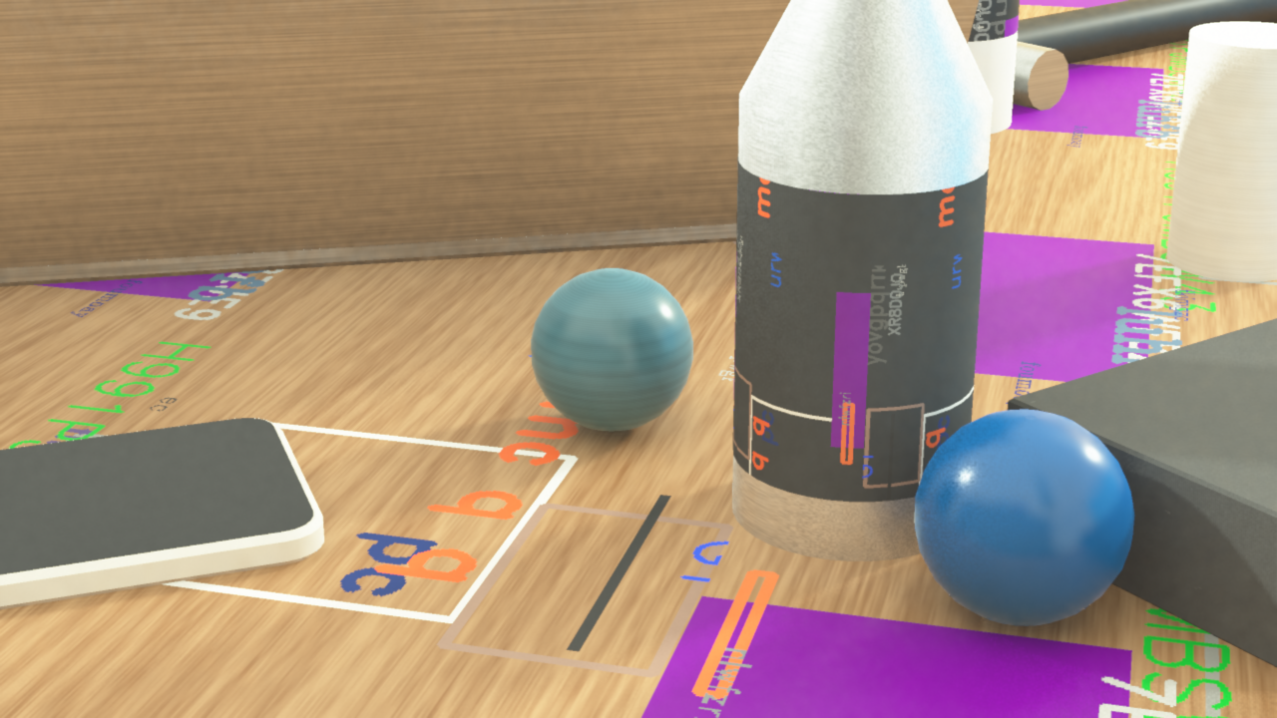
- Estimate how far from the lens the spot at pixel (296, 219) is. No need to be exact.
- approximately 62 centimetres
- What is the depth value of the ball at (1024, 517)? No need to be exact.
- approximately 38 centimetres
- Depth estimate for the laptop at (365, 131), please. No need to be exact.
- approximately 59 centimetres
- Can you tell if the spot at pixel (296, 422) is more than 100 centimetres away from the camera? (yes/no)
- no
